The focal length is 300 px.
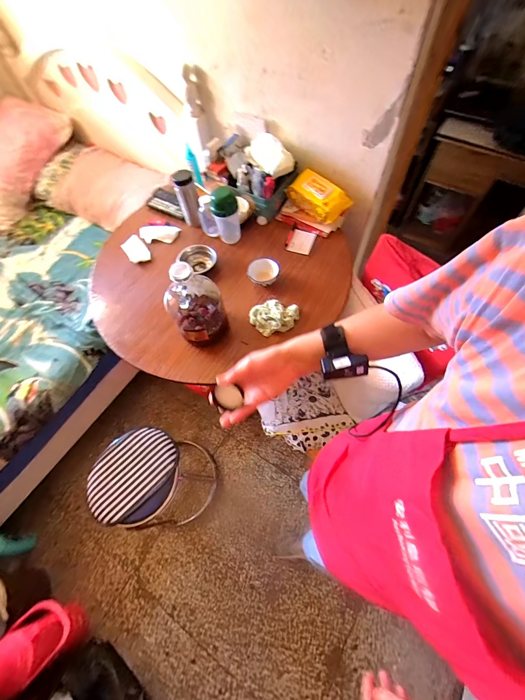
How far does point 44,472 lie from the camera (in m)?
1.351

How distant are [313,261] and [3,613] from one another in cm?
158.4

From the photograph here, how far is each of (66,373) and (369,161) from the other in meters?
1.382

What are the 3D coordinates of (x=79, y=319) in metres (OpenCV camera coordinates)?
(-0.785, -0.130, 1.279)

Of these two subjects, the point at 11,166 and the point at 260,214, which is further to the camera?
the point at 11,166

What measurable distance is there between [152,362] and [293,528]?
3.228 feet

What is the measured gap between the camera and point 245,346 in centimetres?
86.8

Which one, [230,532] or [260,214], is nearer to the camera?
[260,214]

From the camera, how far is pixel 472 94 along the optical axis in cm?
194.2

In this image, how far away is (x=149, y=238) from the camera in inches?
42.07

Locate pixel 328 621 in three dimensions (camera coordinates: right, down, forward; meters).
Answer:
(0.258, 1.065, 1.168)

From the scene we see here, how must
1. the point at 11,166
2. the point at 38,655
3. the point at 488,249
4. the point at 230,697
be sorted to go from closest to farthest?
the point at 488,249, the point at 38,655, the point at 230,697, the point at 11,166

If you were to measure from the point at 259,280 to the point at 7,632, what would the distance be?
137.7 cm

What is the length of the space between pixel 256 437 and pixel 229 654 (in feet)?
2.655

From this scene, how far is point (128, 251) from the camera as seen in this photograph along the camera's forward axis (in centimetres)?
103.2

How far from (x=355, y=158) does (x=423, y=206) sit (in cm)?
168.9

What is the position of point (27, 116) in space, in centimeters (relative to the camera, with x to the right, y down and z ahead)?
(-117.2, -116.7, 148.5)

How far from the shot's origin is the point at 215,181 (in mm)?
1080

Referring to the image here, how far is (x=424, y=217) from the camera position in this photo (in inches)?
91.39

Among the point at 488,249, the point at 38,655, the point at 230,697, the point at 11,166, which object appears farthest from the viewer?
the point at 11,166

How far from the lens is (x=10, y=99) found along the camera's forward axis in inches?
57.78

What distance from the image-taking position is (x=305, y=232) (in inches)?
42.25

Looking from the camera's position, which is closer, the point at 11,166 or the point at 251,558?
the point at 251,558
